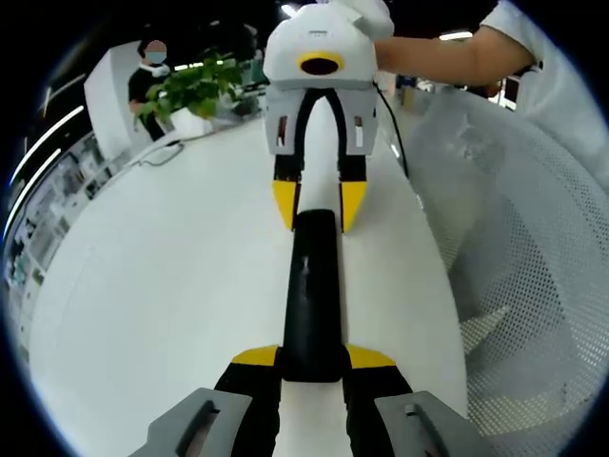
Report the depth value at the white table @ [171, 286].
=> approximately 164 mm
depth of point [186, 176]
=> approximately 326 mm
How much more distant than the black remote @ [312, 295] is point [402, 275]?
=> approximately 23 mm
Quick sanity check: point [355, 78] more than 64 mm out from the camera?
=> yes
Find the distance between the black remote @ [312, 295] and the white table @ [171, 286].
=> approximately 147 mm
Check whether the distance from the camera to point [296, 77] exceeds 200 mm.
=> no
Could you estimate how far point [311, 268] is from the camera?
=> approximately 147 mm
